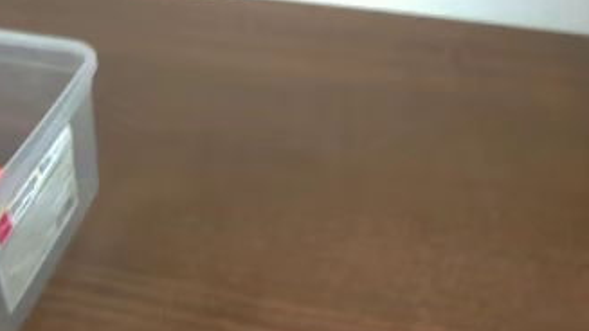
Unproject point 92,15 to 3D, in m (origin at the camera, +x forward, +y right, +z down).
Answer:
(0.569, -0.199, -0.148)

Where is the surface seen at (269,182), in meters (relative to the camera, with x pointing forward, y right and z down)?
(0.403, -0.018, 0.012)

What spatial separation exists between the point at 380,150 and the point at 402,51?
161 millimetres

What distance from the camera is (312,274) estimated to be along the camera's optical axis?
344 mm

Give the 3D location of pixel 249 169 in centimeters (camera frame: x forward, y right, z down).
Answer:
(41.1, -3.2, 0.3)

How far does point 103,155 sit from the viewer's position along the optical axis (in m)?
0.410

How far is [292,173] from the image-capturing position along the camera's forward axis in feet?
1.352

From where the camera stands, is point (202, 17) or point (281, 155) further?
point (202, 17)

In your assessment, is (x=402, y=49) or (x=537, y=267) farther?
(x=402, y=49)

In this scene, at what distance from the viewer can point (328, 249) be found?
36.0 centimetres

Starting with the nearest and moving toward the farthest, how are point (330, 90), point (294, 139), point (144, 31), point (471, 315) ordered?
point (471, 315), point (294, 139), point (330, 90), point (144, 31)

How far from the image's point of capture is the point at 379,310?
329 millimetres

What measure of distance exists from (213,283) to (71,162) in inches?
4.13

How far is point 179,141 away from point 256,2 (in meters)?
0.248

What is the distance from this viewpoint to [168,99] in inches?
18.50

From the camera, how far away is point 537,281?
355 millimetres

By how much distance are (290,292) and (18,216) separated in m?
0.151

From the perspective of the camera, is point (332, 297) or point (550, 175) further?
point (550, 175)

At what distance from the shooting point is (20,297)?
0.288m

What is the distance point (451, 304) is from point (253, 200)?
0.458 feet

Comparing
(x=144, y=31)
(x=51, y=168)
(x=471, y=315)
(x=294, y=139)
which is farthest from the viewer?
(x=144, y=31)

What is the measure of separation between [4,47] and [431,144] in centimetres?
30.2

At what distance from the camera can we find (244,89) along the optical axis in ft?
1.611
